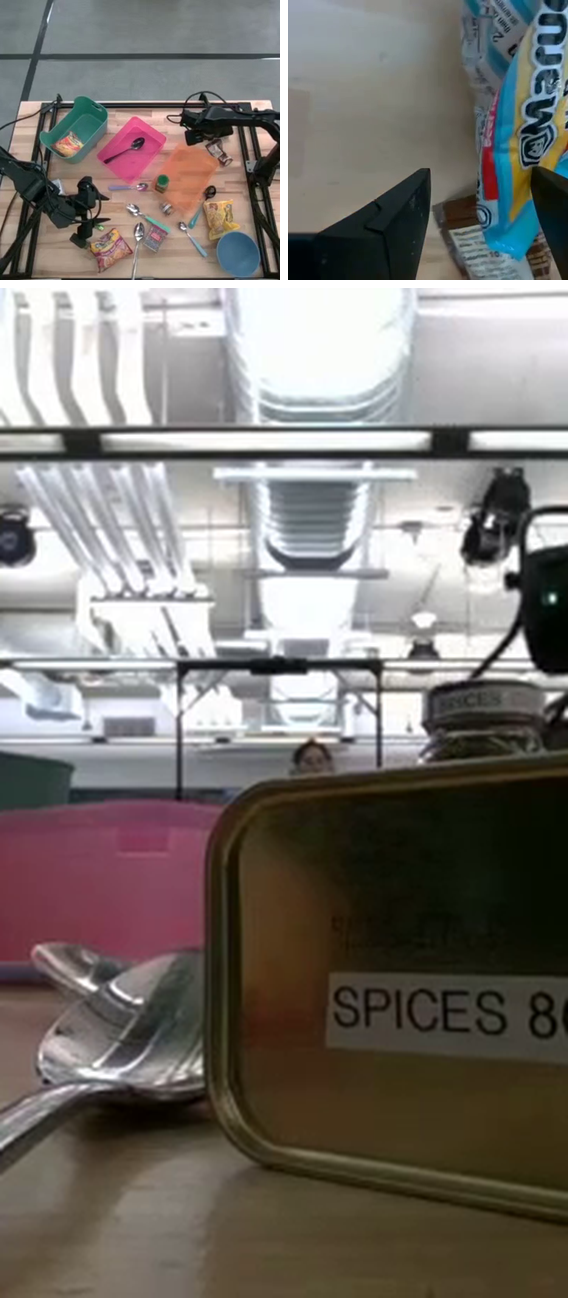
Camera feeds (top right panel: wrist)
- For a student exercise: find the displacement, in the gripper frame, from the fingertips to the brown wrapper at <467, 237>. Report lengths in cm.
- left by 1cm, down by 5cm and forward by 2cm
